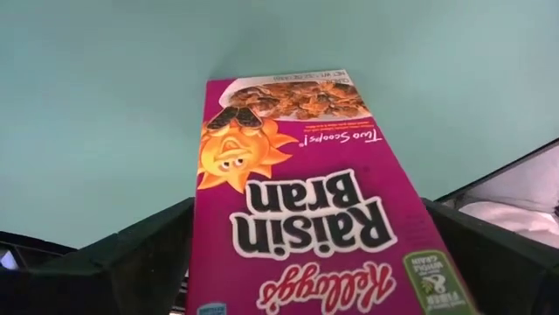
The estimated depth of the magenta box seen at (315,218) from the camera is 8.0 cm.
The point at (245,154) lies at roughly 9.8 cm from the camera.
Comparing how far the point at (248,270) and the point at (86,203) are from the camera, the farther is the point at (86,203).
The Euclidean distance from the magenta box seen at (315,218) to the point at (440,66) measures 12.1 cm.
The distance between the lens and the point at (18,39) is 11.6 cm.
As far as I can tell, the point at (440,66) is 14.9 cm from the camera.
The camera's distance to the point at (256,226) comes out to 7.9 cm.
